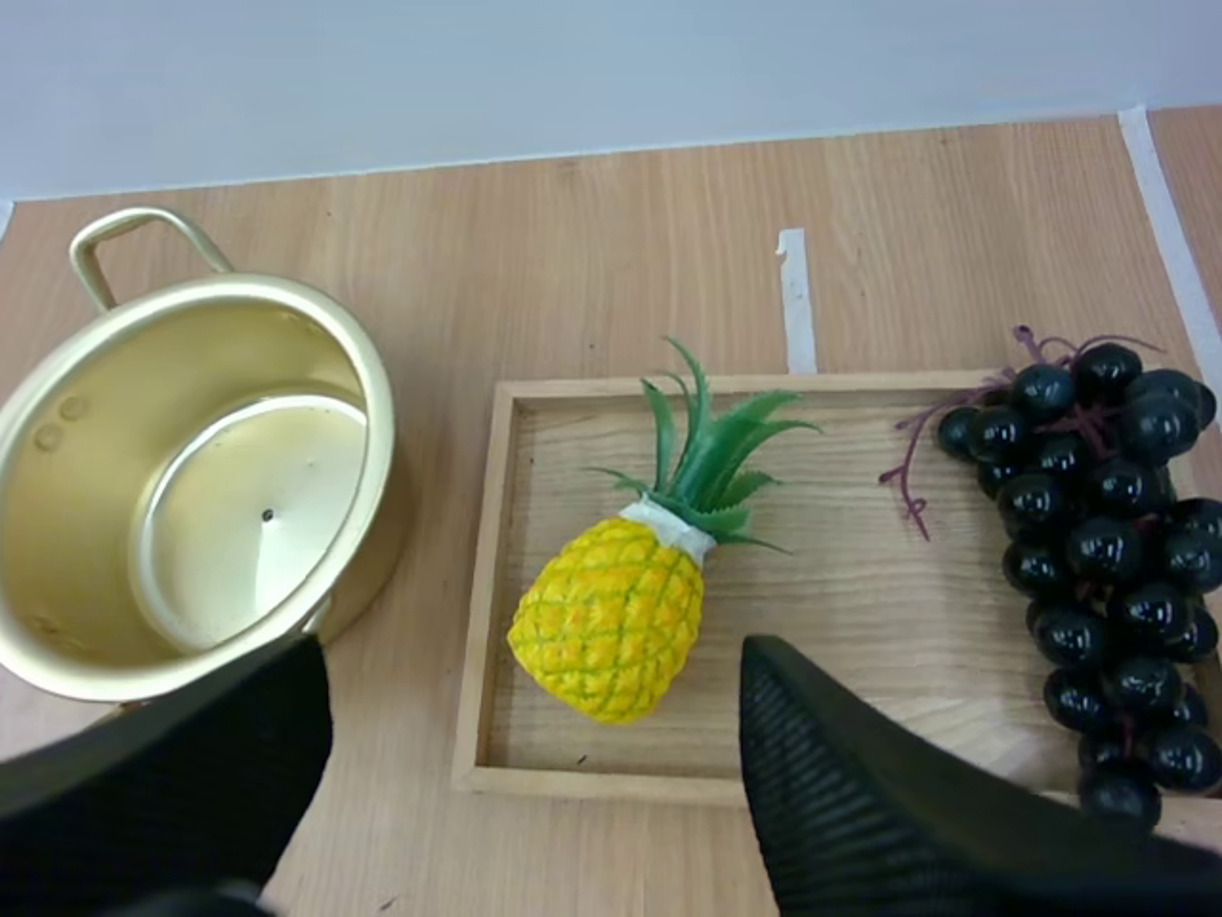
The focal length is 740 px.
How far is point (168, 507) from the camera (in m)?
0.331
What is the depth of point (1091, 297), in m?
0.318
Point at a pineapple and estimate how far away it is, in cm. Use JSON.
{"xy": [604, 629], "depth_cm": 22.6}
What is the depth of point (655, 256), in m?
0.357
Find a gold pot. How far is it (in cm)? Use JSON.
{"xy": [201, 507], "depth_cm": 33.2}
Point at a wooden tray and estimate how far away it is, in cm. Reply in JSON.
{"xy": [913, 619], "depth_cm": 27.0}
